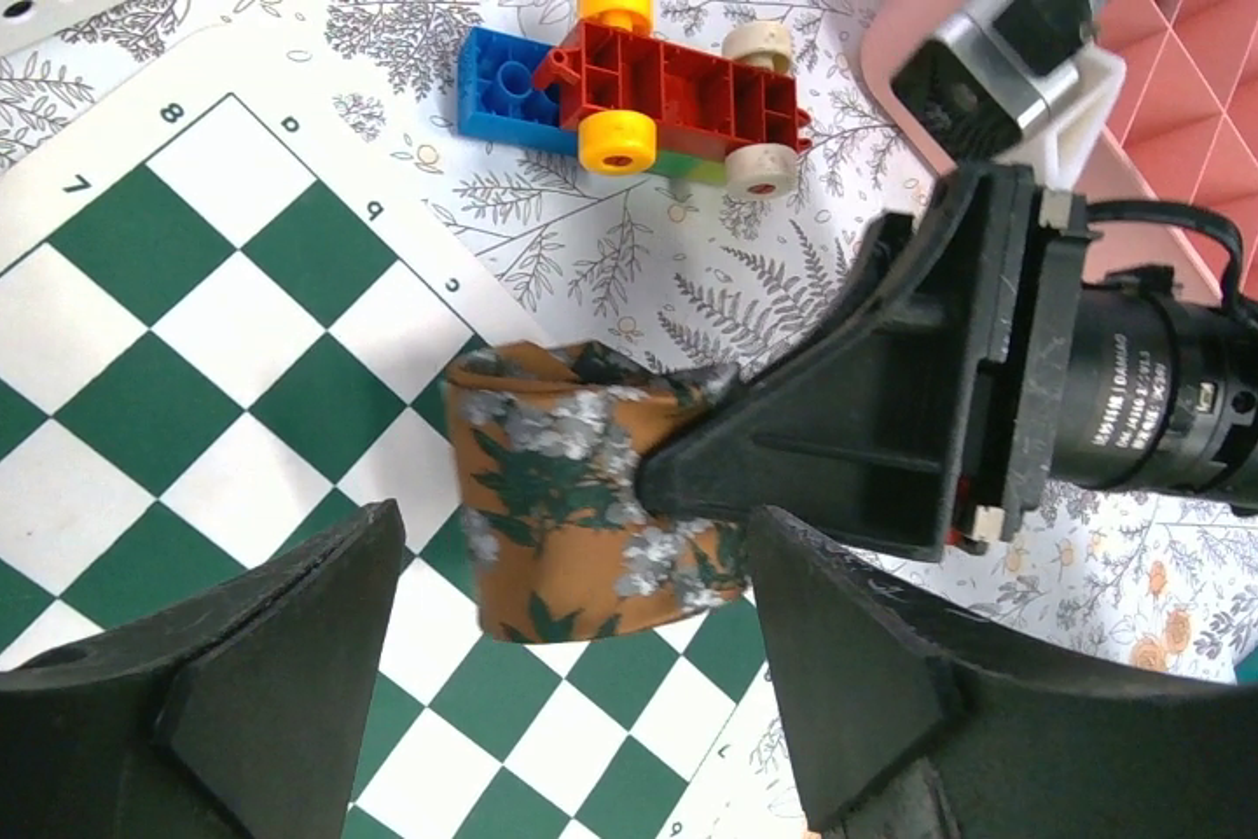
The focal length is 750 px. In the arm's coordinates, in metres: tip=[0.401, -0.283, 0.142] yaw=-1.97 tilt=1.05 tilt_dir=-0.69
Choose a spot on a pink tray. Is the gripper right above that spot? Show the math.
Pink tray: at (1206, 144)
Where the gripper would land: (467, 518)
Error right in the picture ~ 0.395 m
Error up in the picture ~ 0.196 m
Picture right, in the arm's axes = (cos(yaw), sin(yaw)) = (cos(-1.97), sin(-1.97)) = (-0.389, -0.921)
Picture up, in the arm's axes = (-sin(yaw), cos(yaw)) = (0.921, -0.389)
Move = error right * picture right + error up * picture up = 0.395 * (-0.389, -0.921) + 0.196 * (0.921, -0.389) = (0.027, -0.440) m
Target = tip + move = (0.401, -0.283) + (0.027, -0.440) = (0.428, -0.723) m
Length of the move = sqrt(0.027**2 + (-0.440)**2) = 0.441 m
Lined up (within 0.02 m)? 0.441 >= 0.02, so no
